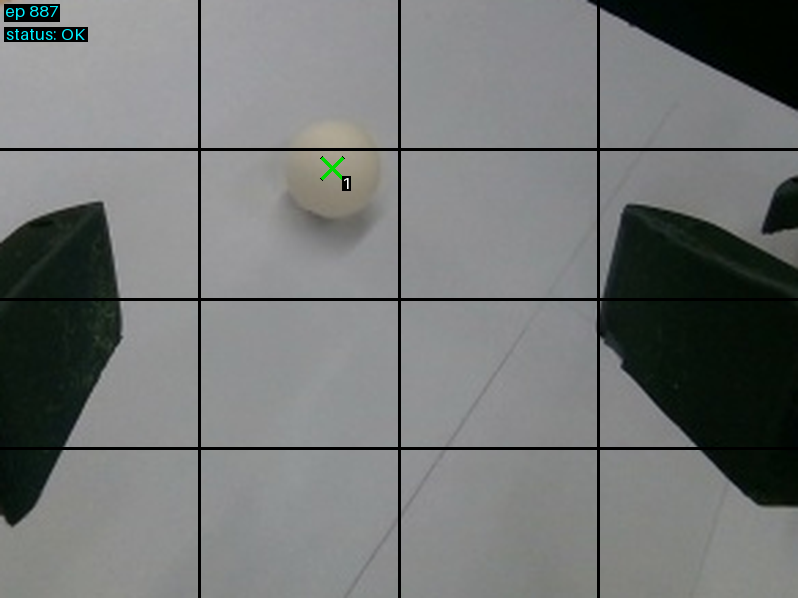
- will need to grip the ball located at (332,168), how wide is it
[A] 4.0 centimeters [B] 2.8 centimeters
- A
